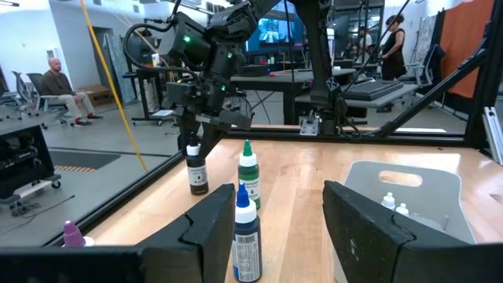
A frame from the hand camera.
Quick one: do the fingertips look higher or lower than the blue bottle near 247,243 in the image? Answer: higher
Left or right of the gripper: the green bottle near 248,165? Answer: left
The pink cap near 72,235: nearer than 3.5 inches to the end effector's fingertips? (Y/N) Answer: N
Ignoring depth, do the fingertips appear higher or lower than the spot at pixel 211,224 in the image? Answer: higher
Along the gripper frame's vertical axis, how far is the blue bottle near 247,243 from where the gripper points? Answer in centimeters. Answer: down: 14.1 centimeters
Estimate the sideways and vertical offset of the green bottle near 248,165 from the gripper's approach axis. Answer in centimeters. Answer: left: 1.9 centimeters; down: 11.5 centimeters
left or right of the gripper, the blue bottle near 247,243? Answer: left
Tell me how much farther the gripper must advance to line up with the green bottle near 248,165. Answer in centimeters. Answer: 27.5 centimeters
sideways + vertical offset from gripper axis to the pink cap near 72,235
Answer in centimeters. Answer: left: 17.1 centimeters; down: 9.7 centimeters
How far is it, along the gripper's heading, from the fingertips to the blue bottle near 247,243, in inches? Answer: 5.0 inches
